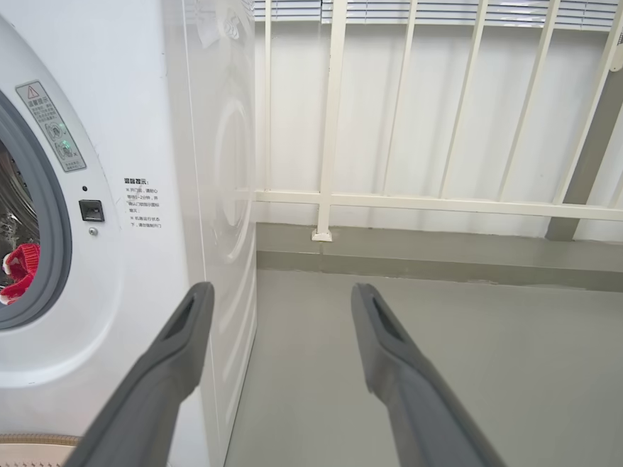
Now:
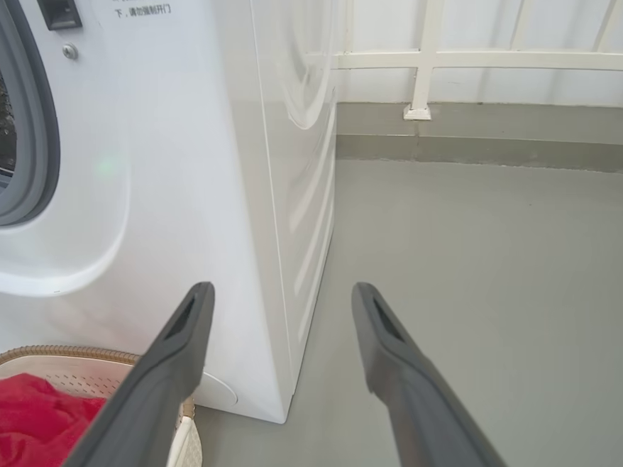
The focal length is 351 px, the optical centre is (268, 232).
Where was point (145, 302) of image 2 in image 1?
[107, 387]
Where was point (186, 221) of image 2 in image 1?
[150, 326]
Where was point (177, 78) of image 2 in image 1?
[157, 252]
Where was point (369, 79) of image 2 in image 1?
[285, 209]
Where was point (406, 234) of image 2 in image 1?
[313, 334]
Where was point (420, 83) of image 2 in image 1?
[322, 215]
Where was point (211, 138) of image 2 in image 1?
[172, 280]
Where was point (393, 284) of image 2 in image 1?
[302, 375]
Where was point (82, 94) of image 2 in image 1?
[95, 250]
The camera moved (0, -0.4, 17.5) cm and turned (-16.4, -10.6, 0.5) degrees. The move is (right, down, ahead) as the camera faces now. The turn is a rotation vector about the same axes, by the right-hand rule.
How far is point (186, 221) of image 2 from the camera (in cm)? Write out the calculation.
Same point in image 1: (150, 326)
Lens distortion: small
With the camera's turn undone = (150, 326) rotated by (16.4, 10.6, -0.5) degrees = (222, 222)
Parallax in x = 222 - 186 = 36 px
Pixels from centre = 222 - 268 = -46 px
Depth = (focal length · move right - pixels from centre · move ahead) / parallax = (351 · 0 - (-46) · 17.5) / 36 = (0 - (-805)) / 36 = 805 / 36 = 22.4 cm
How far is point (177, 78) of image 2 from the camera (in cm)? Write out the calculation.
Same point in image 1: (157, 252)
Lens distortion: small
With the camera's turn undone = (157, 252) rotated by (16.4, 10.6, -0.5) degrees = (224, 152)
Parallax in y = 152 - 78 = 74 px
Pixels from centre = 152 - 232 = -80 px
Depth = (focal length · move down - pixels from centre · move ahead) / parallax = (351 · (-0.4) - (-80) · 17.5) / 74 = (-140.4 - (-1400)) / 74 = 1259.6 / 74 = 17.0 cm
